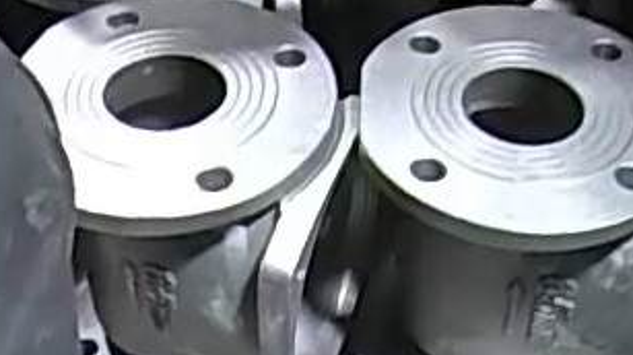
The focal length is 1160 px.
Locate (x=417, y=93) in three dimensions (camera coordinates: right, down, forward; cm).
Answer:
(5.4, -4.4, 61.3)

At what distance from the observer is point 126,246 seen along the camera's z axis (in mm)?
617

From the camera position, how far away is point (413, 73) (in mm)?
627

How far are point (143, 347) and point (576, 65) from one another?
29.5 cm

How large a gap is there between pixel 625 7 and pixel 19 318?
0.537 metres

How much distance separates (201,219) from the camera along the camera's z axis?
562mm

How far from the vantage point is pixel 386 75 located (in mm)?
627

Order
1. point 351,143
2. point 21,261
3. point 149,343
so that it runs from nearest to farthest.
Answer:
point 21,261
point 351,143
point 149,343

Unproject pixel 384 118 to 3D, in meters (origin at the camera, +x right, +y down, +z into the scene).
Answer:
(0.036, -0.031, 0.604)

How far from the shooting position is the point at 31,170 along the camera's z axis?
0.294 m

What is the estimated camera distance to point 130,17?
655 mm

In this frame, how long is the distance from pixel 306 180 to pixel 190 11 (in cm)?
14.0

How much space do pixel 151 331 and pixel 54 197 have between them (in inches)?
14.32

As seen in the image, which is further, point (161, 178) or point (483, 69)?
point (483, 69)

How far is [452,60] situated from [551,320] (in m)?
0.150

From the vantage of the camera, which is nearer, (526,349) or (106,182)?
(106,182)

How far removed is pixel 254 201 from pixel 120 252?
0.323 feet

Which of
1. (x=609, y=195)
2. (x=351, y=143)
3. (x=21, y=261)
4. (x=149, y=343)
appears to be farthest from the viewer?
(x=149, y=343)

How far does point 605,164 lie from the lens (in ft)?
1.856

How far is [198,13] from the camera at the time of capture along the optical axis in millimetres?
652

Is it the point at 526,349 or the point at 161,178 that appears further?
the point at 526,349

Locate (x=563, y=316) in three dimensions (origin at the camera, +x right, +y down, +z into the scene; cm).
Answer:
(13.2, 7.4, 61.3)

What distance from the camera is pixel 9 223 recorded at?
0.293 metres
